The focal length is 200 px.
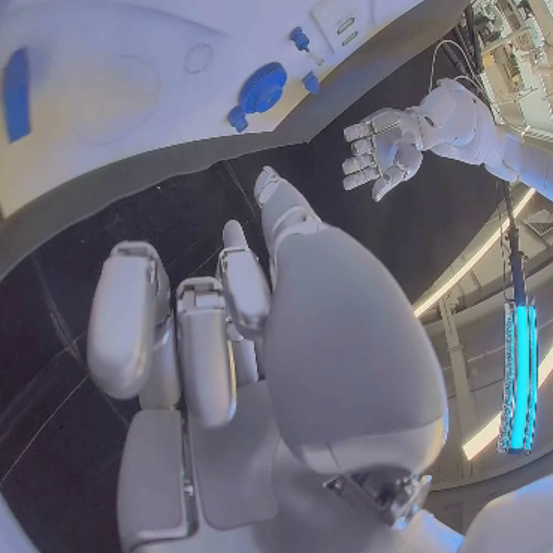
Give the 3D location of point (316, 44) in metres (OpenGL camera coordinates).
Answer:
(0.043, 0.218, -0.170)

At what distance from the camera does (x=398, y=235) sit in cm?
99.6

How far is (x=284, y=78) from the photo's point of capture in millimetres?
188

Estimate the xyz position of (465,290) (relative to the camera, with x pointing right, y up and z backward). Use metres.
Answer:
(2.756, -0.224, -2.151)

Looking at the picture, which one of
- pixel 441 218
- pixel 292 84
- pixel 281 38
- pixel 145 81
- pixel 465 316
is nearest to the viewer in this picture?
pixel 145 81

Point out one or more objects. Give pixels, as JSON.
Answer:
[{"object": "board", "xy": [118, 81]}]

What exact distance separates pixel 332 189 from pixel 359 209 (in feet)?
0.561

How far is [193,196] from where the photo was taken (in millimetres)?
749

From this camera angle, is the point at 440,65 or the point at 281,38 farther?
the point at 440,65

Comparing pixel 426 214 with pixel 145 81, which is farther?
pixel 426 214

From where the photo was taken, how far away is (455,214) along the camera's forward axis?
0.903 meters

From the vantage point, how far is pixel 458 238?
3.156ft

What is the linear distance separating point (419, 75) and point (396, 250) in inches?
29.54

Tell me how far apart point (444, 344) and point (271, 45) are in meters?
3.302

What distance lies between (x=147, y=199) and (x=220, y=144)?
1.796ft

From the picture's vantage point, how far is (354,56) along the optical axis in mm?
245

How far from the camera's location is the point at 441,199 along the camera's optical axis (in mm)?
879

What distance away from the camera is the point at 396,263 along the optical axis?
3.473 feet
